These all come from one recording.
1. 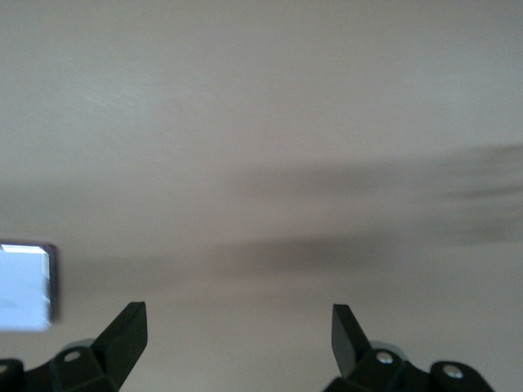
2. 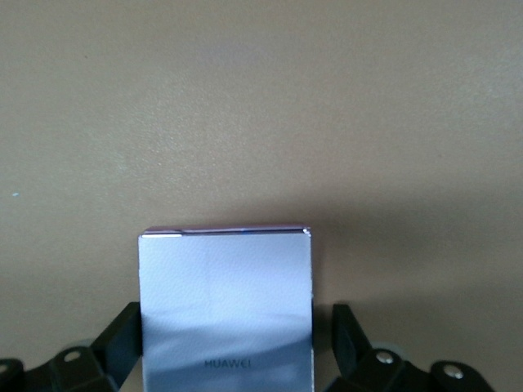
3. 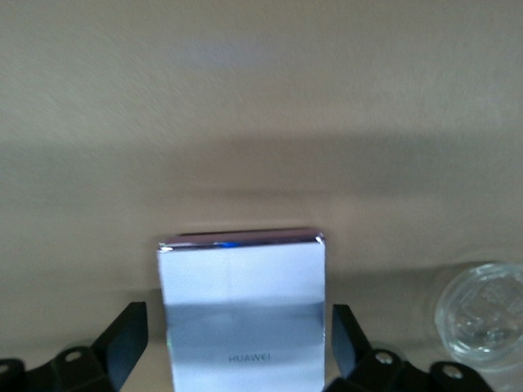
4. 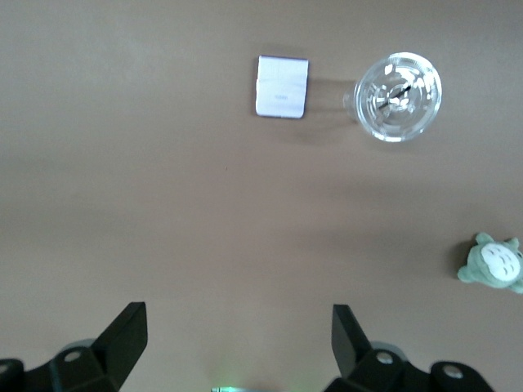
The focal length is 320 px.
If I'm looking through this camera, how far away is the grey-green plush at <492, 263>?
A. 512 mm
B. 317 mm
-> A
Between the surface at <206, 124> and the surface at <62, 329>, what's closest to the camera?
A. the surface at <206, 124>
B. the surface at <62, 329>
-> A
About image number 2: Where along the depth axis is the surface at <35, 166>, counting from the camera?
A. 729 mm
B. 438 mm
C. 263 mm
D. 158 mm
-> D
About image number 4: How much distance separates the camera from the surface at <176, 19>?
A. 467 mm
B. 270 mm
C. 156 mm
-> A
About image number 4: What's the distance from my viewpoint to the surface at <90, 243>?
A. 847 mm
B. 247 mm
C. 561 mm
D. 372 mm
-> C
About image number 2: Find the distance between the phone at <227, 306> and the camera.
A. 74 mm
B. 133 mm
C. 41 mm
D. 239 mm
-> B
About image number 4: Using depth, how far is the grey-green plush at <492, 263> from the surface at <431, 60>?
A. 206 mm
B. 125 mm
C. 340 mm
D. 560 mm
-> C
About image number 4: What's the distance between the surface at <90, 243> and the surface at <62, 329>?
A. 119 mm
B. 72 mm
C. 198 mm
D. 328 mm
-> C
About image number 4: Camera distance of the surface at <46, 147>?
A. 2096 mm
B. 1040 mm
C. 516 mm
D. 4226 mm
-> C
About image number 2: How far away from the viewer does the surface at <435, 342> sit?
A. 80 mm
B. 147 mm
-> B
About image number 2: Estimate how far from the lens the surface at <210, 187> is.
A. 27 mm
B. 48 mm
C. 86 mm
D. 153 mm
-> D
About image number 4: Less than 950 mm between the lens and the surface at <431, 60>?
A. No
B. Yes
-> B
